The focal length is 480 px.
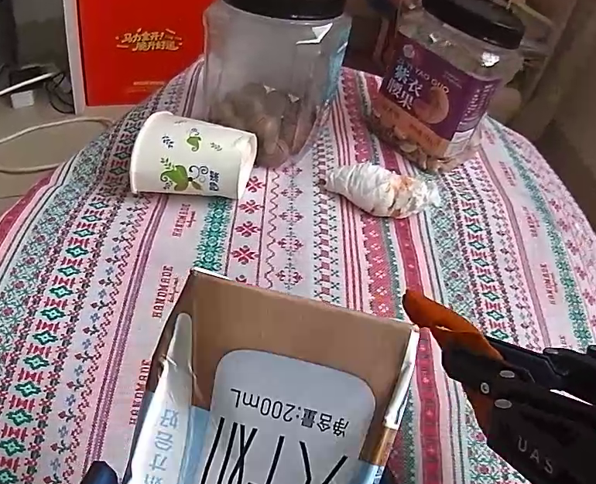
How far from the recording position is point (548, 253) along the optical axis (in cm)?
40.3

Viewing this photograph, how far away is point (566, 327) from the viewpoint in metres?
0.36

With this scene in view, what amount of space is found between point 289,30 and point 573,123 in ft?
3.22

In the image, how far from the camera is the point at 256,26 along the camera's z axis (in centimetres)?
31.7

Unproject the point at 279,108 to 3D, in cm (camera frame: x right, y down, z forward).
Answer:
(-1.2, -10.8, 37.5)

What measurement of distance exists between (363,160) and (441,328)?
0.765ft

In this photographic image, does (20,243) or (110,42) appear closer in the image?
(20,243)

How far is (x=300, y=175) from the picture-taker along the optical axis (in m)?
0.41

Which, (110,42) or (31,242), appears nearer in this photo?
(31,242)

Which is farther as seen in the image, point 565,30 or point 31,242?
point 565,30

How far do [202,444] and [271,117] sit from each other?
31.9 centimetres

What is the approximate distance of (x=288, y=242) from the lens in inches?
13.67

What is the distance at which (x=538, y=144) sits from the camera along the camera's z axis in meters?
1.10

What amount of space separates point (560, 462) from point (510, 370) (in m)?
0.07

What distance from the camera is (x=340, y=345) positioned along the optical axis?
0.09m

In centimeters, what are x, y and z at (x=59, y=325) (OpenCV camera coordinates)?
(-14.7, 4.7, 26.6)

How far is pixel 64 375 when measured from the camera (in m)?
0.24

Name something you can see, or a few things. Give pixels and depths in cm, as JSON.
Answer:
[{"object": "patterned tablecloth", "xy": [63, 320], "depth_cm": 26.9}, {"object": "red box", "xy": [142, 25], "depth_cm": 78.9}]
